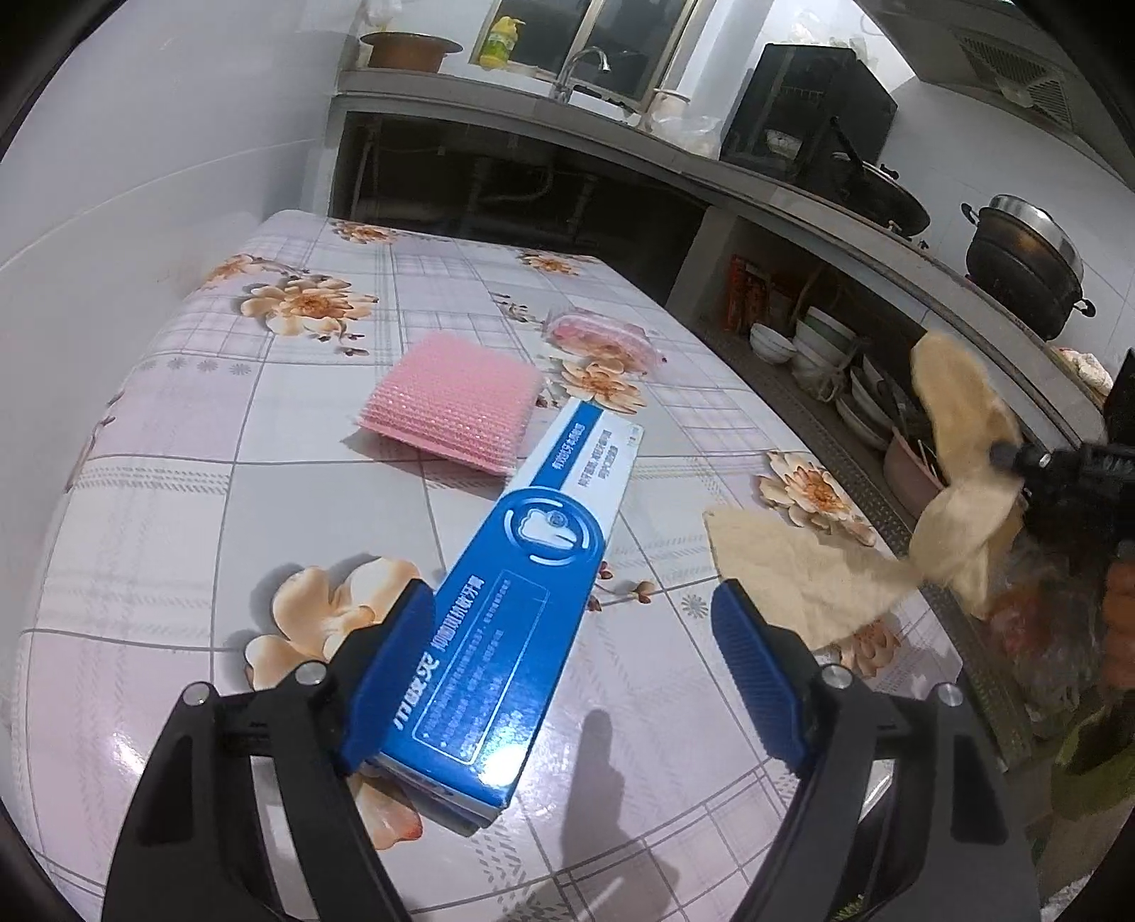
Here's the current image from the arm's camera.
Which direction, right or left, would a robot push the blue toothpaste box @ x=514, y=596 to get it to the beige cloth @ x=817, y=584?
right
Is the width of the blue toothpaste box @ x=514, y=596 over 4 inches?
no
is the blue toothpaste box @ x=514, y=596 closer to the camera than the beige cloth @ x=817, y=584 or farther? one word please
closer
